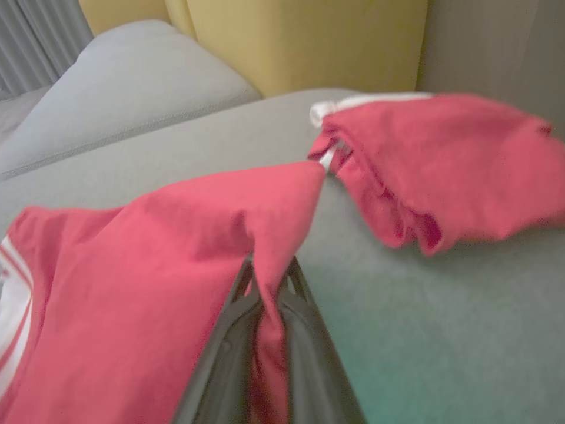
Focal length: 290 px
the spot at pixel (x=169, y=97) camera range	587 mm.
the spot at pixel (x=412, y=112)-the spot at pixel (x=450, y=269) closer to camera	The spot at pixel (x=450, y=269).
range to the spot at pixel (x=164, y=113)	562 mm.
